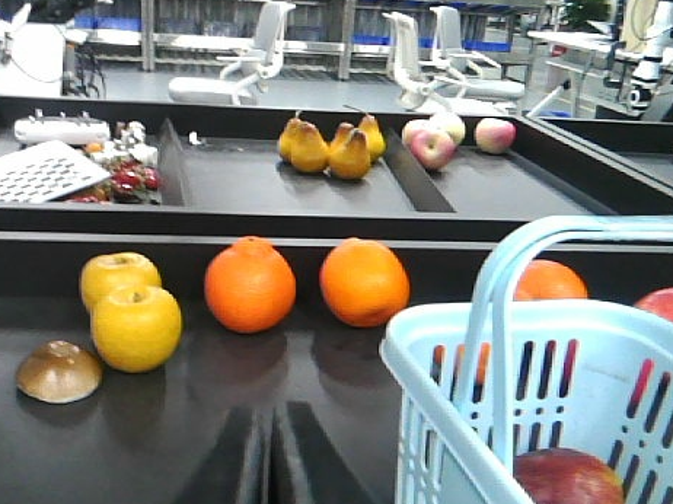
The distance of the orange seen at [249, 283] from the basket seen at [606, 380] is about 0.332 m.
The distance between the lens and the orange seen at [249, 283] is 0.705 m.
From the image, the width of the orange seen at [249, 283] is estimated at 0.088 m.
The camera is separated from the basket seen at [606, 380] by 0.492 m.
